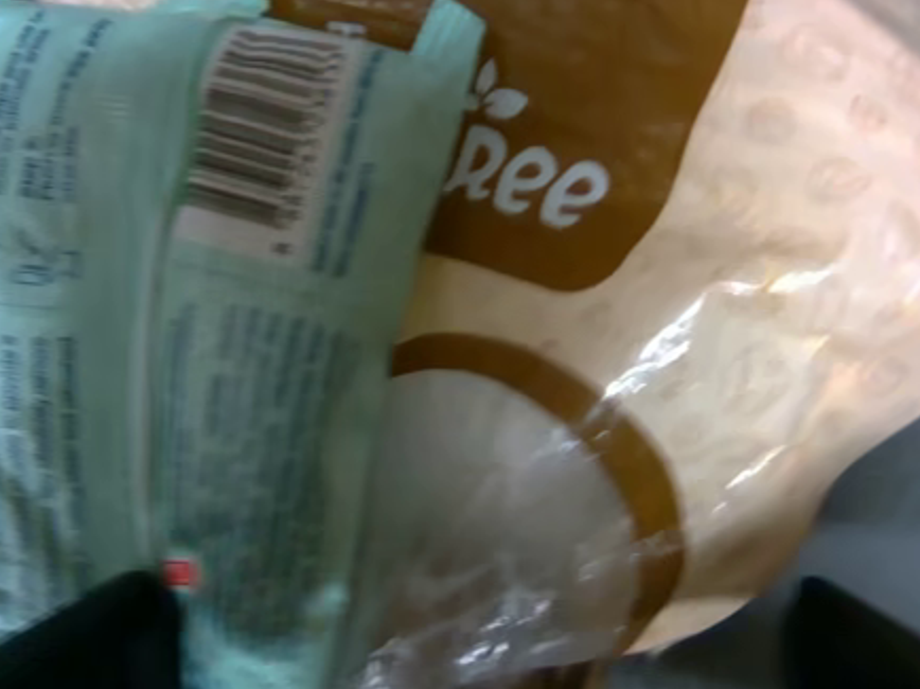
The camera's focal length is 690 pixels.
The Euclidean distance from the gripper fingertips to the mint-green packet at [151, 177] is 3 in.
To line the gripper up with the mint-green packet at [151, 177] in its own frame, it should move 1 in to the left and 2 in up.
